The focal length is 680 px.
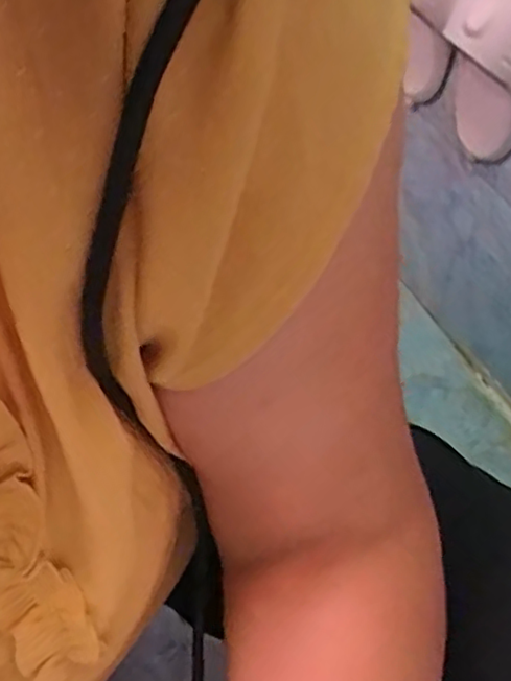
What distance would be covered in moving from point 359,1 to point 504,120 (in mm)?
636

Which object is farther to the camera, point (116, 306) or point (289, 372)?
point (289, 372)

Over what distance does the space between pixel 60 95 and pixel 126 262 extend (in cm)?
3.7

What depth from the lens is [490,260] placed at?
862mm

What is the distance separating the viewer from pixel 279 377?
0.21m

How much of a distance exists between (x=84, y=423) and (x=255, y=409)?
0.207 feet

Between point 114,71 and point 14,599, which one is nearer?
point 114,71

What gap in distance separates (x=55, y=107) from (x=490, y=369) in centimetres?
87.2

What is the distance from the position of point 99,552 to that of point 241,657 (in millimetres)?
103

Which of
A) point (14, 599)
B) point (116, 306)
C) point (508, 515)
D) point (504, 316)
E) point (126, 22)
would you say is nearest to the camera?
point (126, 22)

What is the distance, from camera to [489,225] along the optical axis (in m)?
0.84

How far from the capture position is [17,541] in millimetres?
198

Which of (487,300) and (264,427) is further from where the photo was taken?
(487,300)

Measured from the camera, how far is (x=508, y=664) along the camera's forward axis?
35.6 cm

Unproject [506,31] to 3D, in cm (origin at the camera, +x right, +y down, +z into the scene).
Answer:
(24.3, -29.7, 68.7)

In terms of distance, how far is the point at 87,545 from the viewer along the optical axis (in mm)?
208

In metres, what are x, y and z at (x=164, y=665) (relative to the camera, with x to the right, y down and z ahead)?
(-0.099, 0.353, 0.712)

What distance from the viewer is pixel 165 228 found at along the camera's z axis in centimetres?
14.7

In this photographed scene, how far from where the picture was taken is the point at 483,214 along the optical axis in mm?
847

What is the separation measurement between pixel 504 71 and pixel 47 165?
0.68 meters

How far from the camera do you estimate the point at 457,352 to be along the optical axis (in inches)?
38.46

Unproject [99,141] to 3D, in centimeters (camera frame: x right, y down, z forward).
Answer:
(-3.1, -3.9, 13.7)

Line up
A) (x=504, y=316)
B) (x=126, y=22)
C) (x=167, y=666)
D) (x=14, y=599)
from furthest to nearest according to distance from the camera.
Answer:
(x=504, y=316) → (x=167, y=666) → (x=14, y=599) → (x=126, y=22)
